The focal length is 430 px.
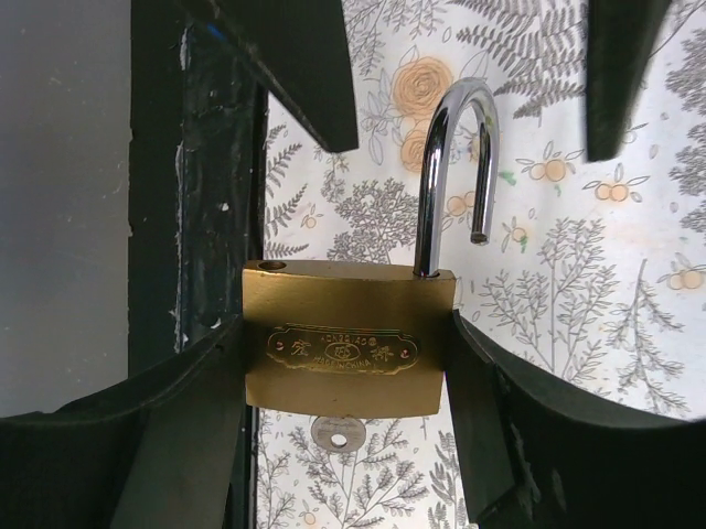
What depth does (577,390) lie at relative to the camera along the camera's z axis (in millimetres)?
85

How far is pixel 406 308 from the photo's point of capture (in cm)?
13.3

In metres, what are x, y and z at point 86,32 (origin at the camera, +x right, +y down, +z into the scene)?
(-0.234, -0.208, 0.375)

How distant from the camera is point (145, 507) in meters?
0.071

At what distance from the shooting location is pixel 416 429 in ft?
0.955

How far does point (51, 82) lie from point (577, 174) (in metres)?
0.447

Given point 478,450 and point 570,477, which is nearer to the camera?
point 570,477

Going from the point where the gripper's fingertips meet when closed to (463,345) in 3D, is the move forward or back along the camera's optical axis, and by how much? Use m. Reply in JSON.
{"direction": "back", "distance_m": 0.031}

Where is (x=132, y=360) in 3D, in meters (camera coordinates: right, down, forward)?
(-0.191, 0.079, 0.372)

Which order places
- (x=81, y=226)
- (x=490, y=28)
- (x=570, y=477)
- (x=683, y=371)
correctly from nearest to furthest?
(x=570, y=477), (x=683, y=371), (x=490, y=28), (x=81, y=226)

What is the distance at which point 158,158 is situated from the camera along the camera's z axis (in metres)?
0.354

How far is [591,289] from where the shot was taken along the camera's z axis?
25.2 centimetres

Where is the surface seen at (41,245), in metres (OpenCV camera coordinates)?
(-0.295, -0.023, 0.405)

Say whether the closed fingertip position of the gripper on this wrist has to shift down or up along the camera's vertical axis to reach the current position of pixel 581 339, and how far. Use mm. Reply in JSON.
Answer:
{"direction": "down", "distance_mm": 23}

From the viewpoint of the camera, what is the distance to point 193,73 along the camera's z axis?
0.340m

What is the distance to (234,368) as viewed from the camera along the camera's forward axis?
0.389 ft

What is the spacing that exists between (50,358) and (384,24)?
1.359 ft

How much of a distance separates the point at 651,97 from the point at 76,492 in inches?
11.80

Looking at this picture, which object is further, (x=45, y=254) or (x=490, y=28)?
(x=45, y=254)

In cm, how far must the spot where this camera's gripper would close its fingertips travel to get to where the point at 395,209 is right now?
15.5

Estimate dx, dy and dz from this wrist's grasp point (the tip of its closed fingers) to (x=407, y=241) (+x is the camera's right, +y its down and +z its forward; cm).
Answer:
(3.7, -3.7, 13.9)

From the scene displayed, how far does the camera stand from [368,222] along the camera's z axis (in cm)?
29.6

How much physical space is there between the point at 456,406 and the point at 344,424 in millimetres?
62

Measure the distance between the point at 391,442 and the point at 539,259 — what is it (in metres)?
0.157

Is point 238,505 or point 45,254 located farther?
point 45,254

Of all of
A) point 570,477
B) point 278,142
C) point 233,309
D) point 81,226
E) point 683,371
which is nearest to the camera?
point 570,477

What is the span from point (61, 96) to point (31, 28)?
75 millimetres
